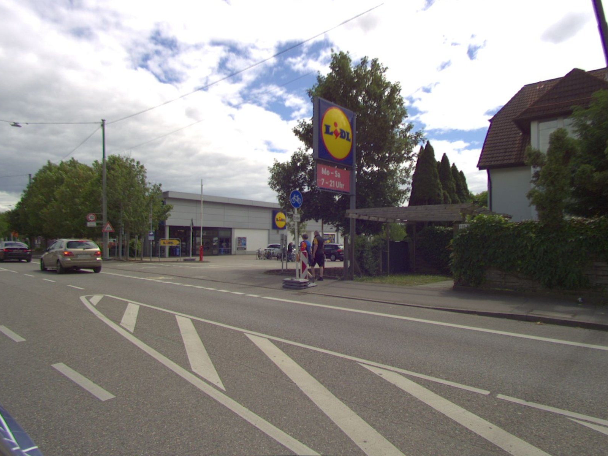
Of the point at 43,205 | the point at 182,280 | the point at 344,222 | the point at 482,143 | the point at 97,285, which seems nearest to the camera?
the point at 97,285

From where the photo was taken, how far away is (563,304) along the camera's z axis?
28.3 ft

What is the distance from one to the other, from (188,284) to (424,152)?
12.5 m

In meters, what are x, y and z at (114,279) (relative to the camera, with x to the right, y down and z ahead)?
(-7.31, 1.95, 14.56)

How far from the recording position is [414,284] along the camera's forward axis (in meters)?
12.8

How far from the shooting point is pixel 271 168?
20.3 meters

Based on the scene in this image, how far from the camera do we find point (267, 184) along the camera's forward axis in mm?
20031

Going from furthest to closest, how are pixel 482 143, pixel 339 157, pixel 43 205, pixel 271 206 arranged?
pixel 271 206 → pixel 43 205 → pixel 482 143 → pixel 339 157

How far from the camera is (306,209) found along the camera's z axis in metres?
19.6

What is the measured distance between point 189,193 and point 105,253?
24439 mm

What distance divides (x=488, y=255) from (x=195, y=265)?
17227mm

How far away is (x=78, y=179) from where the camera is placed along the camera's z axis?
35886mm

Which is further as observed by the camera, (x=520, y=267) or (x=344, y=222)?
(x=344, y=222)

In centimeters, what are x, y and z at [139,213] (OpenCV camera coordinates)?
(-1163, -100, 2672)

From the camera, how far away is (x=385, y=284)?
41.1 feet

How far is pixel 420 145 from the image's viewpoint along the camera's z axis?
19.2m

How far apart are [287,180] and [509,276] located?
12.2 metres

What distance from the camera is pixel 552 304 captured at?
865cm

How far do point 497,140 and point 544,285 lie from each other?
13812 mm

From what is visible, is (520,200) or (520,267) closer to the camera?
(520,267)

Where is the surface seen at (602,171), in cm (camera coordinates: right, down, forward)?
(690, -126, 882)

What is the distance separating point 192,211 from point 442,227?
3090 centimetres

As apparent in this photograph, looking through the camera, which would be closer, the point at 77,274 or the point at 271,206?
the point at 77,274
